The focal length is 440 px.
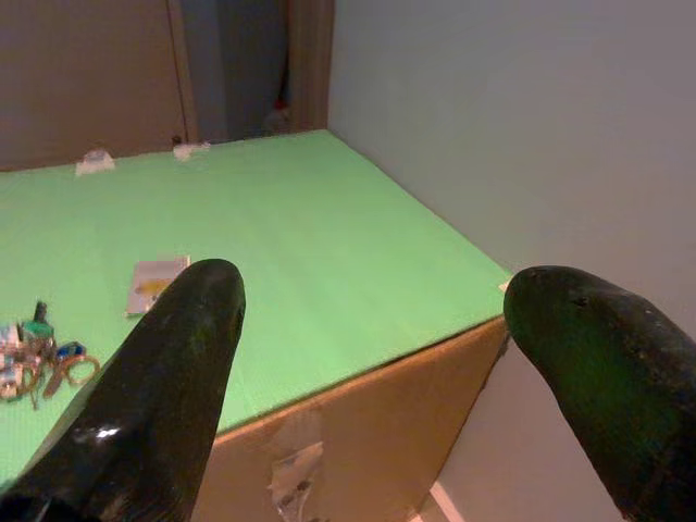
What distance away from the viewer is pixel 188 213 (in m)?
0.506

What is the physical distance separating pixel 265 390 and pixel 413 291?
6.92 inches

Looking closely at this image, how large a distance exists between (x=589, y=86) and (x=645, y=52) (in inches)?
1.73

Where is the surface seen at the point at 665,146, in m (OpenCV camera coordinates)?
(0.226, -0.074, 0.310)

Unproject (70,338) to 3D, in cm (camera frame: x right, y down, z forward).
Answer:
(-21.5, 6.9, 34.4)

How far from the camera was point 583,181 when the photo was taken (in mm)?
369

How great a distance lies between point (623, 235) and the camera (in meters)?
0.349

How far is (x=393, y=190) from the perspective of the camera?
0.594 meters

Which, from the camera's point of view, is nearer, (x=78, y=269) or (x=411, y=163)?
(x=78, y=269)

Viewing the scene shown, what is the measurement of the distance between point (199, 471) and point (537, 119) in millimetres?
408

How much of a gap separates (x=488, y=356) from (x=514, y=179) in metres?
0.187

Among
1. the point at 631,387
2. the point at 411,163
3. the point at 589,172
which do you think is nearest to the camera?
the point at 631,387

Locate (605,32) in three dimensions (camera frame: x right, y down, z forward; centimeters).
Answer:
(19.4, -16.3, 32.7)

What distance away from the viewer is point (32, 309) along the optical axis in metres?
0.365

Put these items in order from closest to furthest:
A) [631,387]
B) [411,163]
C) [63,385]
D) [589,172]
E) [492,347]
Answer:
1. [631,387]
2. [63,385]
3. [589,172]
4. [492,347]
5. [411,163]

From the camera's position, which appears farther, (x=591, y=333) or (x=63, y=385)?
(x=63, y=385)

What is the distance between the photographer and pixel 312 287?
1.384ft

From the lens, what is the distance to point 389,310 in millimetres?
407

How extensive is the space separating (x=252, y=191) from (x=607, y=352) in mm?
522

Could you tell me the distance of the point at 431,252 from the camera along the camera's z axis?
48.4 cm

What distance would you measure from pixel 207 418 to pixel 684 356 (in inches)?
2.90

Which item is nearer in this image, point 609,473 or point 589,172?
point 609,473

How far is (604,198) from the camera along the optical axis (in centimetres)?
35.6
